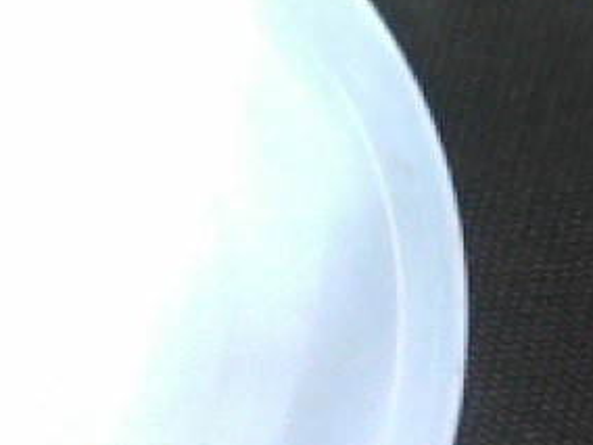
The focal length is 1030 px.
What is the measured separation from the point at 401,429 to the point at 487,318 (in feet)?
0.09

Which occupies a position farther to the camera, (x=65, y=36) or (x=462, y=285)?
(x=65, y=36)

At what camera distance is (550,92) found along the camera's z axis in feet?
0.63

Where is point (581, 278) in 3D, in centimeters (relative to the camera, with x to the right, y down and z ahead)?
(5.3, 1.0, 18.6)

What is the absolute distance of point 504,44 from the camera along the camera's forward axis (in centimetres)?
19.4

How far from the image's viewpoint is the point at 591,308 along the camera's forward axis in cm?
18.5

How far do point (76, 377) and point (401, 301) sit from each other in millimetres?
59

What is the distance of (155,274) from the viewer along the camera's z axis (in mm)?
192

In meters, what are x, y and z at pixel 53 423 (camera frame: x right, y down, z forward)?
(-0.042, 0.035, 0.188)

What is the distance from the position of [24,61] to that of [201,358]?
6.5cm

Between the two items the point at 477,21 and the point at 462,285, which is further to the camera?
the point at 477,21

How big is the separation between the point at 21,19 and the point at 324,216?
2.66 inches

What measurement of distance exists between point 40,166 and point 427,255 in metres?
0.07

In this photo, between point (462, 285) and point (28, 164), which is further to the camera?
point (28, 164)

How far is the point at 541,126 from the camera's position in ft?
0.63

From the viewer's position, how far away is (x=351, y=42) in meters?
0.18

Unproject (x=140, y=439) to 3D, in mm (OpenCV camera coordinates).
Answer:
(-27, 38, 184)

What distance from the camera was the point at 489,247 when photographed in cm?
18.9

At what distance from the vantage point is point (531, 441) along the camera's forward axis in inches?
7.19

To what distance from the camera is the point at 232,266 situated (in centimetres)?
19.1

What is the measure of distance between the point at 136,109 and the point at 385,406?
71 millimetres
